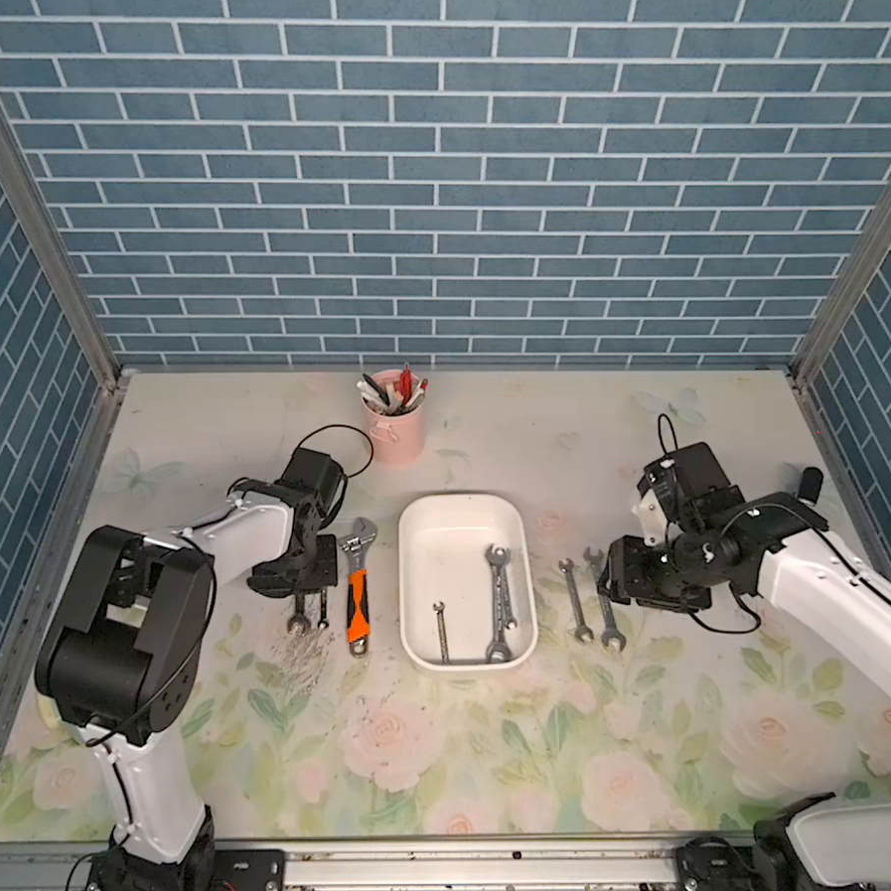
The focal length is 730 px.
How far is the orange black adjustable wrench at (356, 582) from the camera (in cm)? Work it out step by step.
Physical span: about 18.6 cm
Edges: (352, 649), (359, 516)
Span in the image = sqrt((359 - 352)^2 + (649 - 516)^2) = 133 px
Distance = focal length * physical span / span in the image = 730 * 18.6 / 133 = 102.1 cm
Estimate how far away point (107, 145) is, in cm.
95.8
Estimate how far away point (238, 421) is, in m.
1.17
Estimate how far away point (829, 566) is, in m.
0.55
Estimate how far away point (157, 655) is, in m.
0.50
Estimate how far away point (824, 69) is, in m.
0.89
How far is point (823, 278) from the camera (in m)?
1.14
